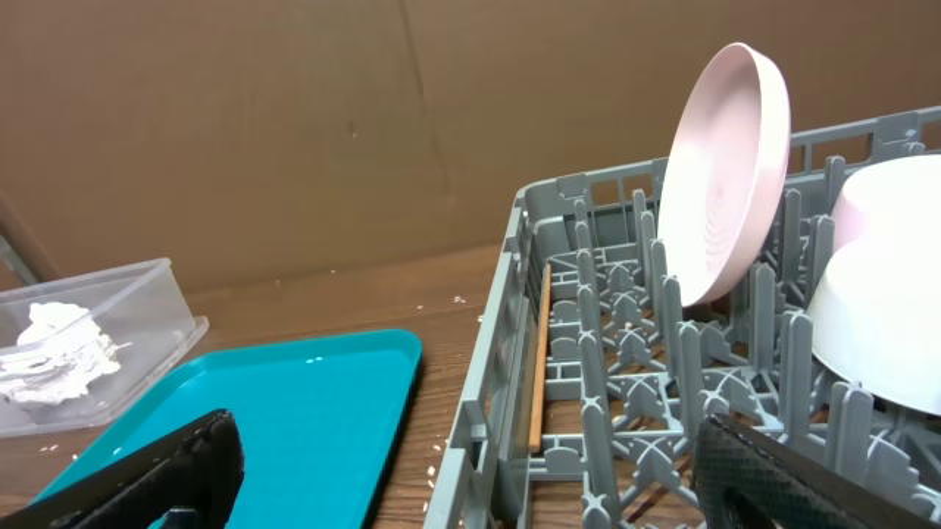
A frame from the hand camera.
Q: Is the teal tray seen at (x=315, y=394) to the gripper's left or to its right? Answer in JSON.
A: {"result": "left"}
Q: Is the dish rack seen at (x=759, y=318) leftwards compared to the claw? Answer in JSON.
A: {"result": false}
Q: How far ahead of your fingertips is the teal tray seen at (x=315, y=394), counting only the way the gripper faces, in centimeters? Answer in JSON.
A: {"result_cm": 27.4}
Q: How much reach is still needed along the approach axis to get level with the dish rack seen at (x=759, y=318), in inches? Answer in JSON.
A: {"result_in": 7.2}
